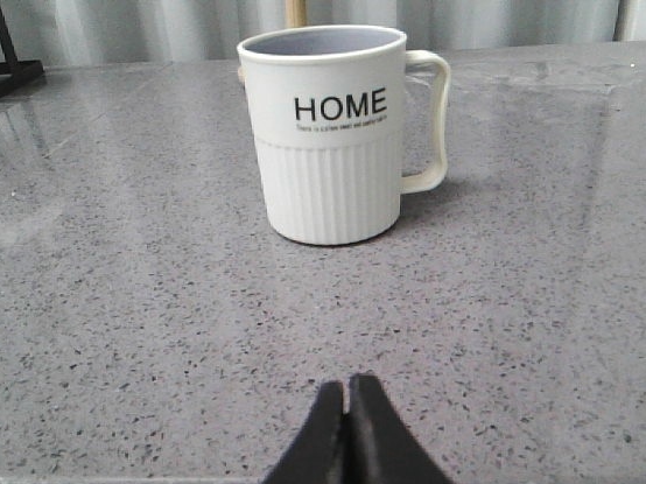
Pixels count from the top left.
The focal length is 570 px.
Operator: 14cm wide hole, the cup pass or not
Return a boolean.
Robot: true
